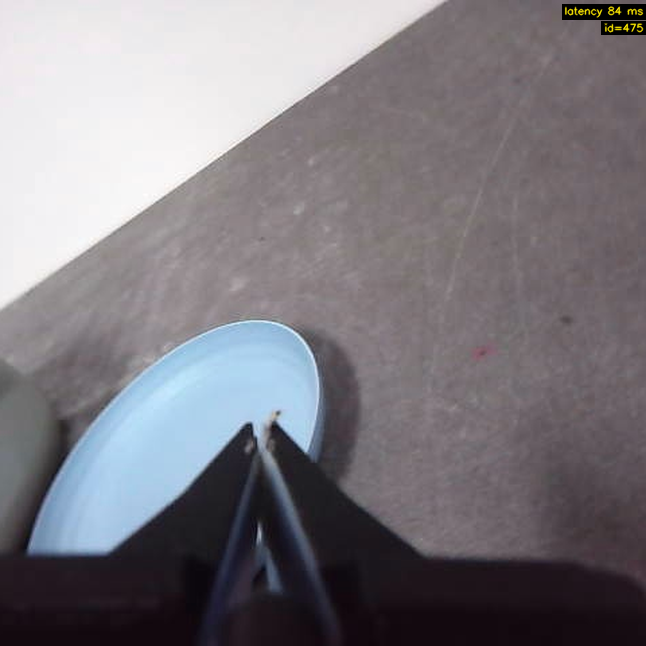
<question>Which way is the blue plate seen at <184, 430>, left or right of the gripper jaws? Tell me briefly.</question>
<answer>It's left for the blue plate seen at <184, 430>.</answer>
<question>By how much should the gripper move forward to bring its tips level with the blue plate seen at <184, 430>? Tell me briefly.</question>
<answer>21.2 cm ahead.</answer>
